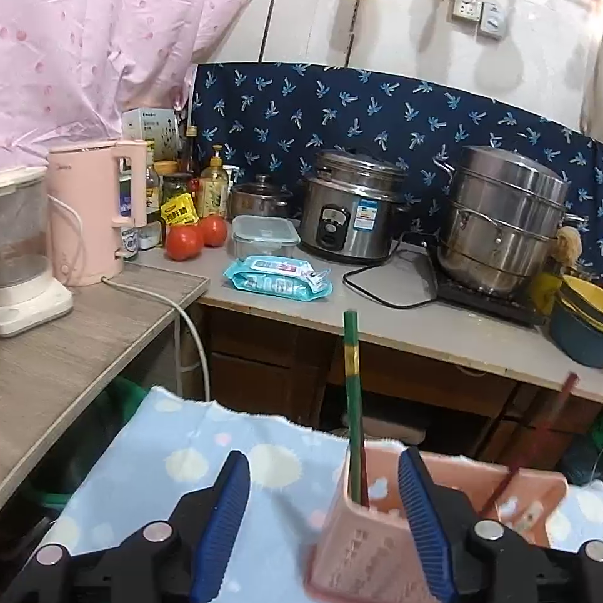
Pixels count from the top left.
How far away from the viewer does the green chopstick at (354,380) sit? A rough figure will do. around 23 centimeters
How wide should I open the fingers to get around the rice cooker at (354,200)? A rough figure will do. around 24 centimeters
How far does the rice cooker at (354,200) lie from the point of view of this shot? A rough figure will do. around 83 centimeters
